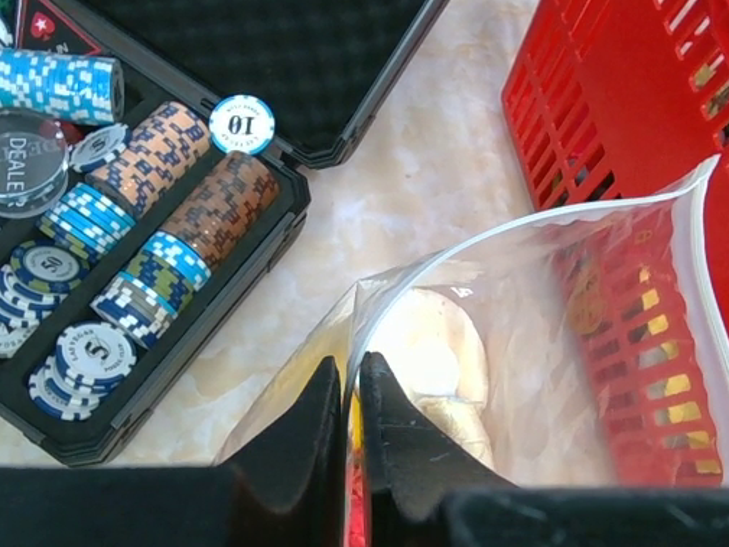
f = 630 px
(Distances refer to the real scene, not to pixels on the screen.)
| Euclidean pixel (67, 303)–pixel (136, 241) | 4.9 centimetres |
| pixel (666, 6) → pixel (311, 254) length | 24.8 centimetres |
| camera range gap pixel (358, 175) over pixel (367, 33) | 7.2 centimetres |
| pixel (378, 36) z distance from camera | 38.3 centimetres |
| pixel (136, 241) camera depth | 34.5 centimetres |
